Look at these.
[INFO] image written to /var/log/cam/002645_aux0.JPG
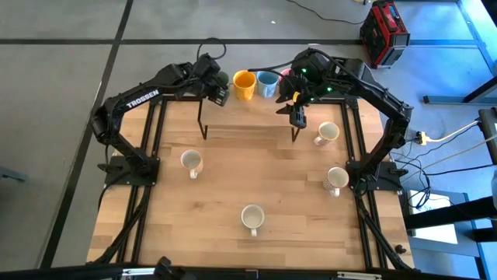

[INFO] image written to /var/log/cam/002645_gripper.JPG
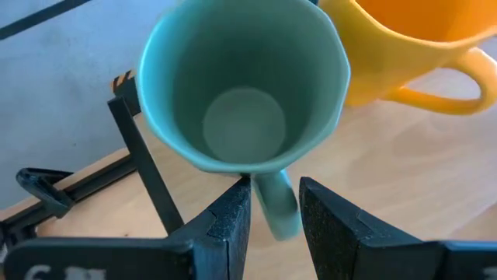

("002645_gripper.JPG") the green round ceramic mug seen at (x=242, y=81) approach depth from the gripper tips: 2 inches
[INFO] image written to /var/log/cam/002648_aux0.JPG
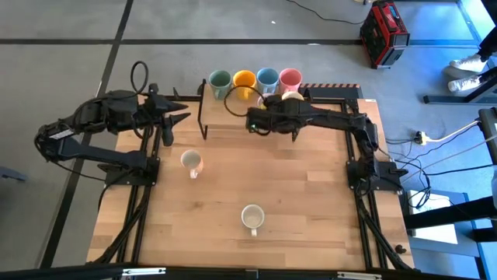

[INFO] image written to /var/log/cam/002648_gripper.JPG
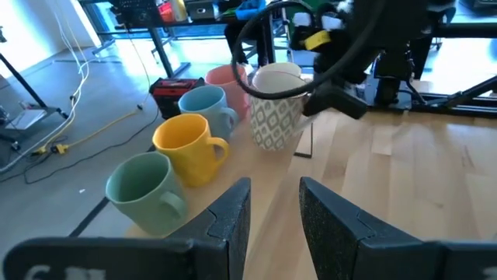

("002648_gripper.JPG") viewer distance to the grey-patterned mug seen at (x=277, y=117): 14 inches
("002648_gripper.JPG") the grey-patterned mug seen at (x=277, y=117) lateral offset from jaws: 1 inch right
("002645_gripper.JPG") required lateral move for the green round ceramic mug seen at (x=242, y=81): left
